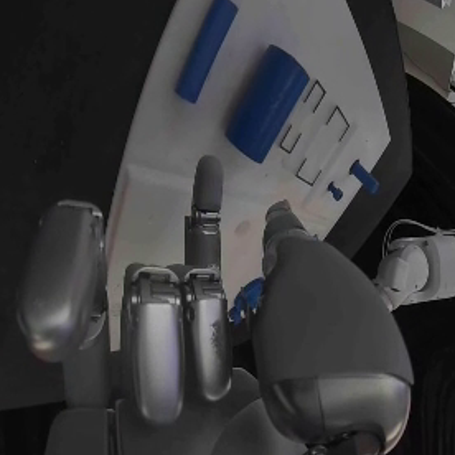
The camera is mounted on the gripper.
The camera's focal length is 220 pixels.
Prompt: What's the overall length of the thick cylinder? A rough figure will do.
Response: Approx. 6 cm.

Prompt: What depth would a depth sensor at the camera report for the thick cylinder? A rough figure will do.
Response: Approx. 12 cm.

Prompt: Does a 8 cm opening suffice to grasp the thick cylinder across its width?
Response: Yep.

